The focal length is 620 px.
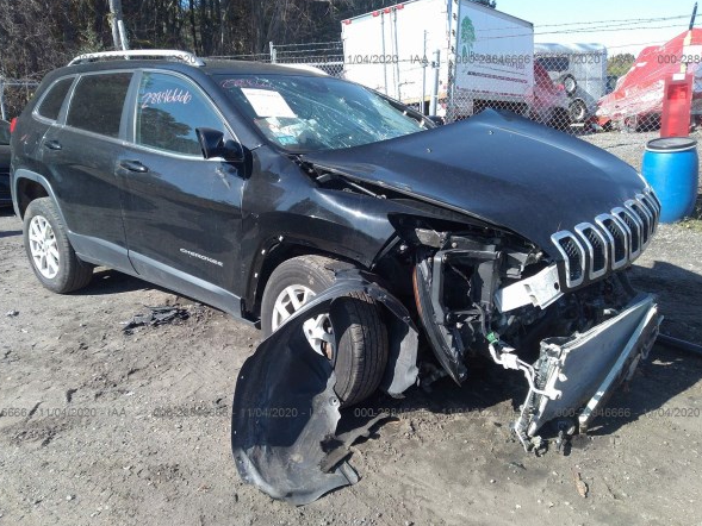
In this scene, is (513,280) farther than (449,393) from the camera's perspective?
No

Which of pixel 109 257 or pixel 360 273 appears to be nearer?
pixel 360 273

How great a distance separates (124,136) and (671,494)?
12.7 feet

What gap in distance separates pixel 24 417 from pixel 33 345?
1043 mm

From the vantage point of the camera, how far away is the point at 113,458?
3.09 m

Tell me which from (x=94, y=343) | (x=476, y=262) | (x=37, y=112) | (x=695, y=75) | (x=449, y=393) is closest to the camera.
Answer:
(x=476, y=262)

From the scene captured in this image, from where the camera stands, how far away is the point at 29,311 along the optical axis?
501cm

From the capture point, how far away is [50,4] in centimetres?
1870

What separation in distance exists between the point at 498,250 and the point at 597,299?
2.99ft

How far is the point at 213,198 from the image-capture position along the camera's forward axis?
12.0ft

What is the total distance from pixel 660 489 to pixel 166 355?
3.02 meters

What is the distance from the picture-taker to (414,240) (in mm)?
2954

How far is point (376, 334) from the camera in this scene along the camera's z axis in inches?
122

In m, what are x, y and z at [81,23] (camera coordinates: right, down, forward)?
(-8.61, -7.67, 19.78)

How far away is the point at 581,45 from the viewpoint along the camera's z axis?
2117 cm

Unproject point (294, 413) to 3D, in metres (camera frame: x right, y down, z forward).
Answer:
(-0.29, 0.77, 3.16)

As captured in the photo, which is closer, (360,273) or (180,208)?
(360,273)

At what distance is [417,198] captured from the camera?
2913 mm

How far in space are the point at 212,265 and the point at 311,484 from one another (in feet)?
5.10

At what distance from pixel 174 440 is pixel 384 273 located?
4.60 feet

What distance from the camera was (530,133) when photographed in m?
3.94

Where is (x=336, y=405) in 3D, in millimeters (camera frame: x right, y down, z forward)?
(-73, 726, 3150)

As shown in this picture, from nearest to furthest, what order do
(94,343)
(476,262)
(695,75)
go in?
(476,262), (94,343), (695,75)
